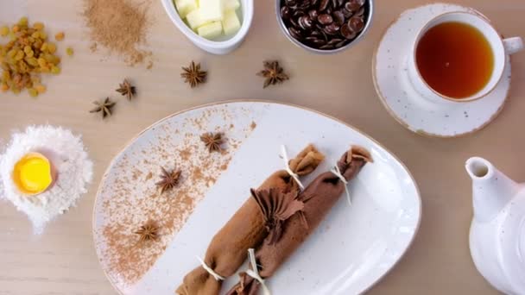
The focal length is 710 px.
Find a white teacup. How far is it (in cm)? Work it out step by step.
Pixel: (492, 40)
Endpoints: (409, 78), (520, 37)
Size in the image = √((520 - 409)² + (78 - 37)²) = 118 px
True size ≈ 11.2 cm
Depth = focal length · true size / size in the image = 710 · 11.2 / 118 = 67.4 cm
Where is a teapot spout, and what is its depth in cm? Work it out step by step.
Pixel: (489, 189)
Endpoints: (480, 158), (496, 215)
Size in the image = √((496 - 480)² + (215 - 158)²) = 59 px
True size ≈ 5.5 cm
Depth = focal length · true size / size in the image = 710 · 5.5 / 59 = 66.2 cm
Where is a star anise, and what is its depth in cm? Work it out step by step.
Pixel: (273, 73)
Endpoints: (264, 68), (285, 80)
Size in the image = √((285 - 264)² + (80 - 68)²) = 24 px
True size ≈ 2.5 cm
Depth = focal length · true size / size in the image = 710 · 2.5 / 24 = 74.0 cm
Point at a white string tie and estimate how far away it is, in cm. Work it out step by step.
Pixel: (288, 167)
Endpoints: (281, 146), (301, 190)
Size in the image = √((301 - 281)² + (190 - 146)²) = 48 px
True size ≈ 5.0 cm
Depth = focal length · true size / size in the image = 710 · 5.0 / 48 = 74.0 cm
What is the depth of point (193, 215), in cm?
72.9
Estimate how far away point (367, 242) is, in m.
0.72
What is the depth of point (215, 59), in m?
0.75
